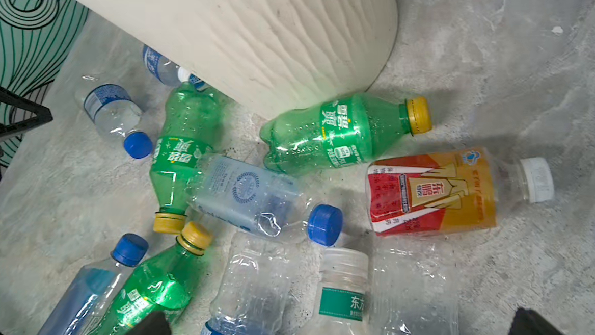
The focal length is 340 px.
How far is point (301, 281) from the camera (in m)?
0.328
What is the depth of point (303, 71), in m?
0.298
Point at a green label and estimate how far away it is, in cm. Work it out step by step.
Pixel: (343, 303)
Edges: (321, 300), (363, 307)
Size in the image = √((363 − 321)² + (307 − 300)²) = 43 px
Physical size ≈ 3.4 cm
Distance = focal length × physical size / size in the image = 340 × 3.4 / 43 = 26.9 cm
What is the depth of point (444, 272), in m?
0.280
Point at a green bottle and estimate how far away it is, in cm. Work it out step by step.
Pixel: (336, 135)
Edges: (270, 147), (429, 113)
Size in the image = √((429 − 270)² + (147 − 113)²) = 163 px
Physical size ≈ 14.6 cm
Distance = focal length × physical size / size in the image = 340 × 14.6 / 163 = 30.5 cm
